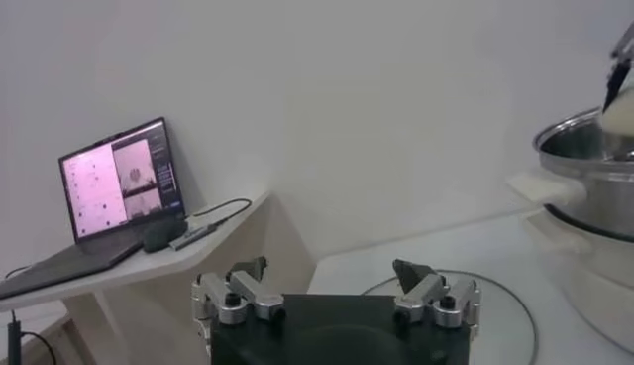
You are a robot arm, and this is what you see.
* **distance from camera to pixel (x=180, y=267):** 48.9 cm
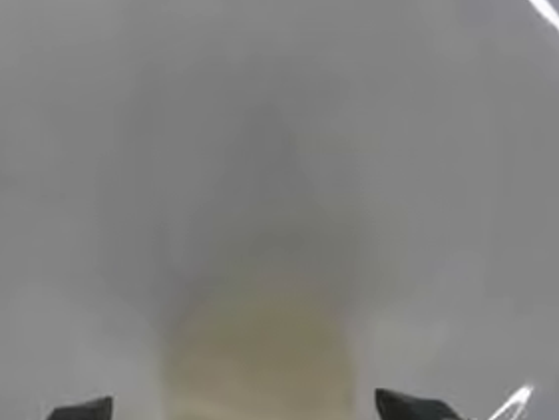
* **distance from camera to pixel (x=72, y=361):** 24.8 cm
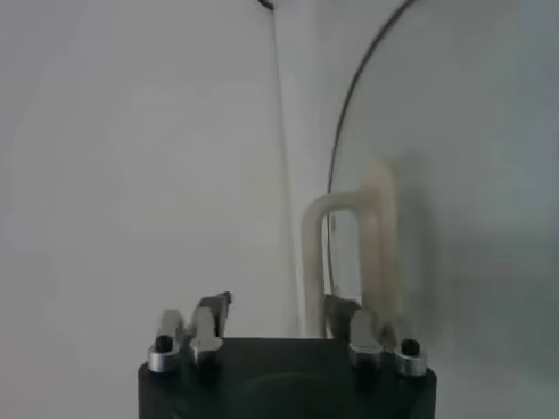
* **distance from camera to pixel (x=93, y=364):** 45.4 cm
